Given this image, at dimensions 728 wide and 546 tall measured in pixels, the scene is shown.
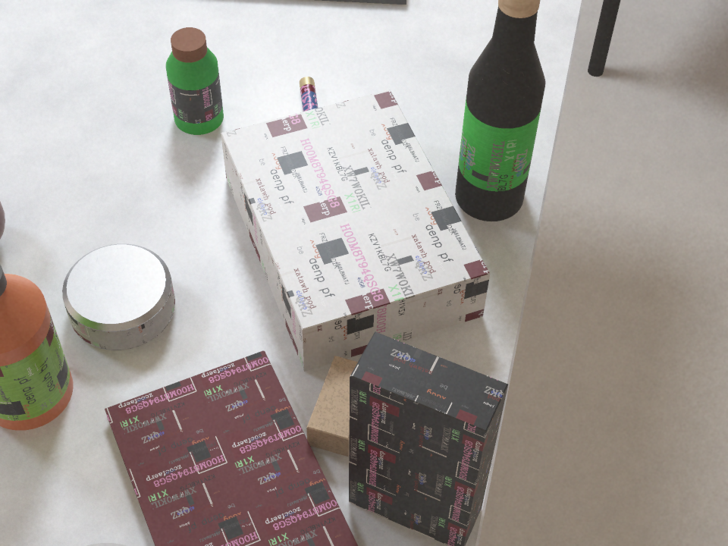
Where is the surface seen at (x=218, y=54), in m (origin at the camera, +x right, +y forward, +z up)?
(-0.140, 1.135, 0.210)

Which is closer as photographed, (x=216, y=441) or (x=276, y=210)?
(x=216, y=441)

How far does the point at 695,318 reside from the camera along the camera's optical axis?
180.9cm

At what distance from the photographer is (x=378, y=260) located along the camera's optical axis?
0.915m

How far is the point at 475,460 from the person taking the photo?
2.391ft

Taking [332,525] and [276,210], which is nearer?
[332,525]

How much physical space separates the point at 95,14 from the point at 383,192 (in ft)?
1.305

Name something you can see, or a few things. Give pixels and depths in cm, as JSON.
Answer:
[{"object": "battery", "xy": [308, 93], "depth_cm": 108.5}, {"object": "box", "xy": [333, 410], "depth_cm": 87.2}]

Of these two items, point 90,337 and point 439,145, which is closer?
point 90,337

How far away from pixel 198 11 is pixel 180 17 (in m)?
0.018

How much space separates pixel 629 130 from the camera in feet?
6.701

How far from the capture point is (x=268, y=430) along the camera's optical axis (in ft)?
2.884

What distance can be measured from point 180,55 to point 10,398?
0.330 m

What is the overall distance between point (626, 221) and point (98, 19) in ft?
3.401

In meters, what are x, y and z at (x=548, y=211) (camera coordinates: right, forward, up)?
(0.301, 1.931, 0.099)

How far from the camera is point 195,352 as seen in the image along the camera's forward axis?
3.062ft

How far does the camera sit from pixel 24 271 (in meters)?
0.978

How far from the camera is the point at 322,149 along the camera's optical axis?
983mm
